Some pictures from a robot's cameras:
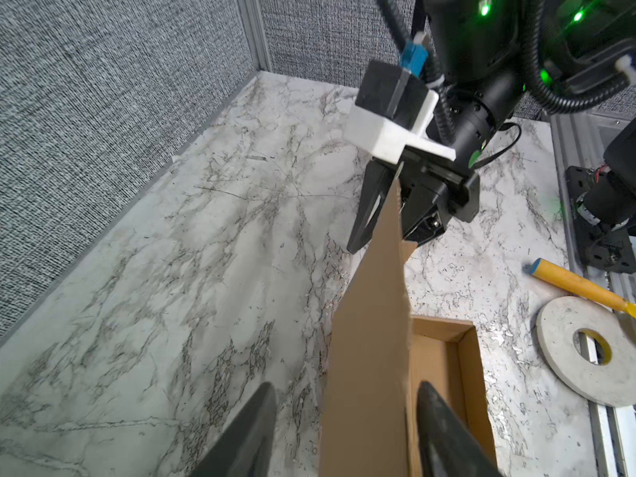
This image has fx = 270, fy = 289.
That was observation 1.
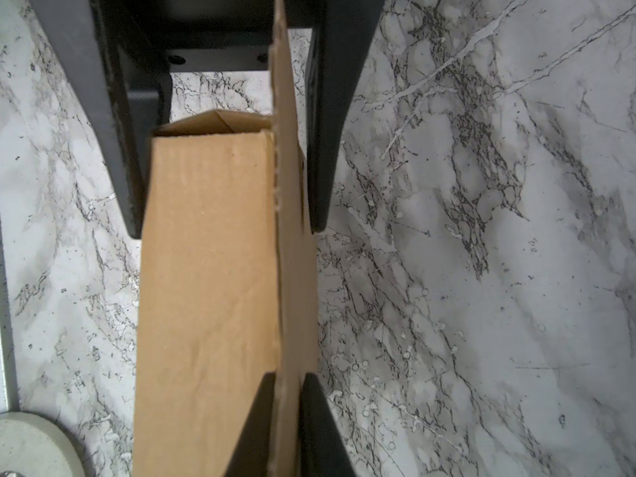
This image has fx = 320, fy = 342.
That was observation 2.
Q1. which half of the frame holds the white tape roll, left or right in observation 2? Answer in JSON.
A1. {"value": "left"}

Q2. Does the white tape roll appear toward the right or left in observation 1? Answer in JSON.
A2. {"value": "right"}

